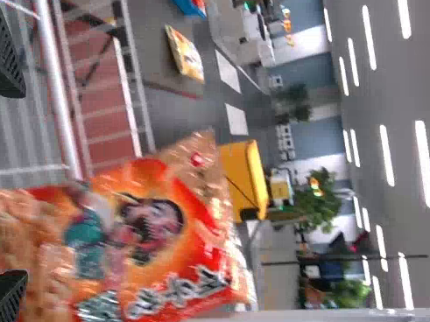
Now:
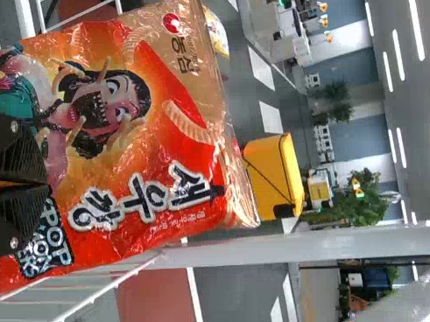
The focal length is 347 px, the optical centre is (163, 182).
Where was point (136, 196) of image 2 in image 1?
[172, 290]
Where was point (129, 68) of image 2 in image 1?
[168, 197]
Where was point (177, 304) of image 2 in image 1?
hidden
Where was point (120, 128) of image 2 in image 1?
[163, 242]
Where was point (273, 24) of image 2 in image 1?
[240, 29]
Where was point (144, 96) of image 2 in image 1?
[179, 218]
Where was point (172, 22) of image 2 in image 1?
[196, 158]
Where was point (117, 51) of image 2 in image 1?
[159, 184]
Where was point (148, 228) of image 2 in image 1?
[179, 311]
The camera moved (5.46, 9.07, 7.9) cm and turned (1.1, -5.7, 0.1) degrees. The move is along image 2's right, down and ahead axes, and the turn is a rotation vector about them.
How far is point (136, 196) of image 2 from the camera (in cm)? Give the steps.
Match in image 1: (172, 290)
Lens distortion: small
Without the rotation = (172, 290) rotated by (-1.1, 5.7, -0.1) degrees = (207, 298)
Shift in y = 298 - 196 = 102 px
Pixels from centre = 298 - 182 = 116 px
Depth = (focal length * move down - pixels from centre * move ahead) / shift = (347 * 9.07 - 116 * 7.9) / 102 = (3147.29 - 916.4) / 102 = 2230.89 / 102 = 21.9 cm
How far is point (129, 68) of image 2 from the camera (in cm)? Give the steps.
Match in image 1: (168, 197)
Lens distortion: small
Without the rotation = (168, 197) rotated by (-1.1, 5.7, -0.1) degrees = (203, 204)
Shift in y = 204 - 68 = 136 px
Pixels from centre = 204 - 182 = 22 px
Depth = (focal length * move down - pixels from centre * move ahead) / shift = (347 * 9.07 - 22 * 7.9) / 136 = (3147.29 - 173.8) / 136 = 2973.49 / 136 = 21.9 cm
